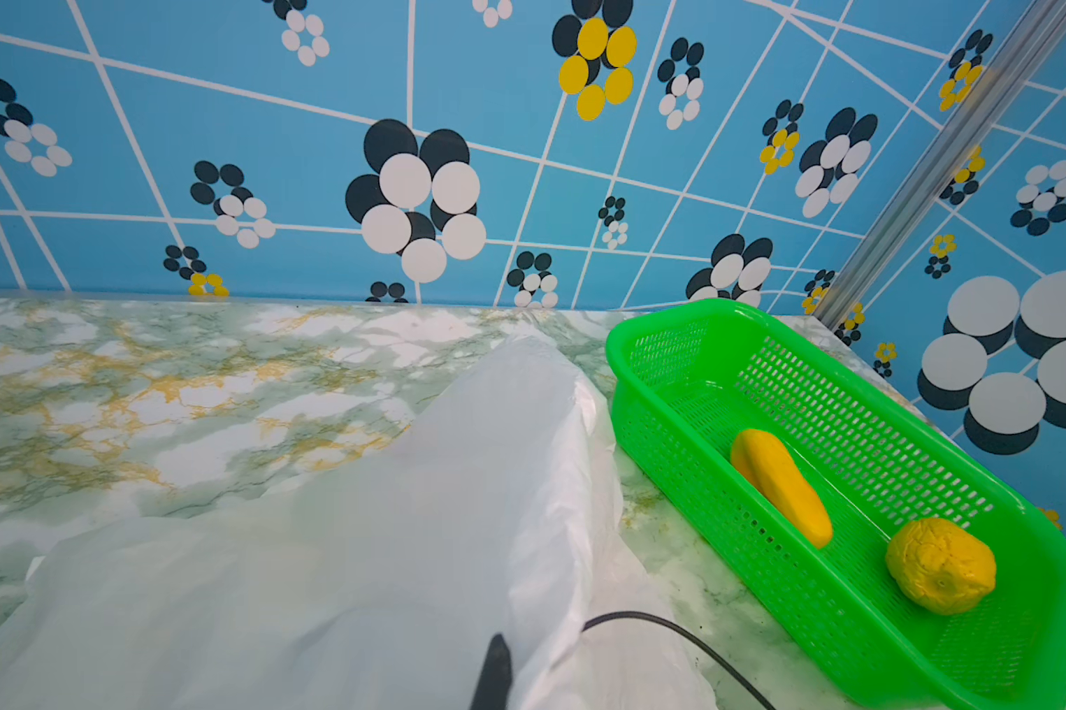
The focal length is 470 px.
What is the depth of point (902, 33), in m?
0.559
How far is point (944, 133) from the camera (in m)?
0.662
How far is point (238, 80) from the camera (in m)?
0.417
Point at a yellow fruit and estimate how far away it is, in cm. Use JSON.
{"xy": [941, 563], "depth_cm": 40.4}
